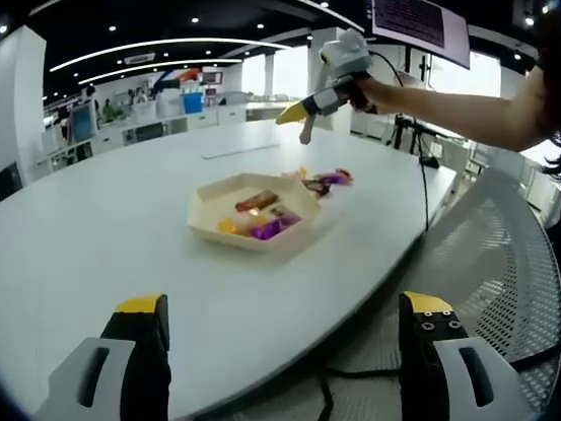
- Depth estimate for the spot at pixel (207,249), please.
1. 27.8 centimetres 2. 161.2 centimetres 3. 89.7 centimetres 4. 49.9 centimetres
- 1.
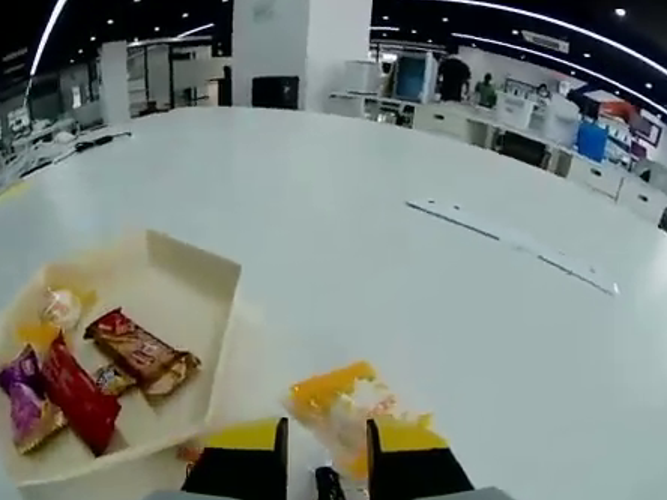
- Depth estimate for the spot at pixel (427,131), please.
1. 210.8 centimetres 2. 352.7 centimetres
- 1.
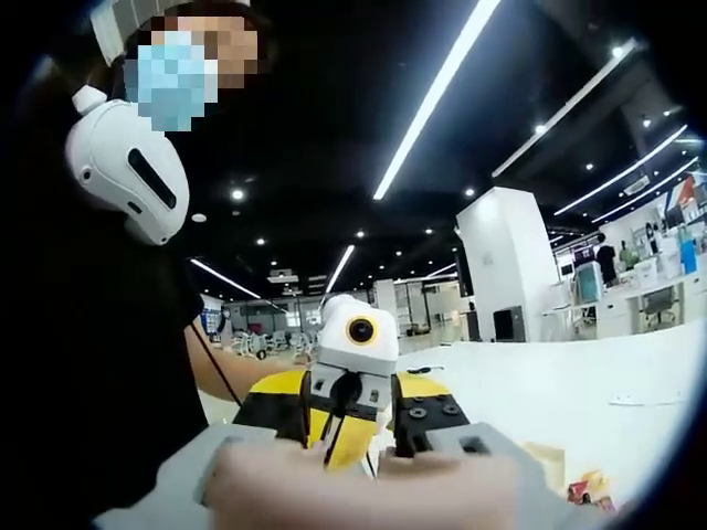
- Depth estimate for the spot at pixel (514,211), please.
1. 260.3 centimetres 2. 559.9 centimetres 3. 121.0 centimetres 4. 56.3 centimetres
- 1.
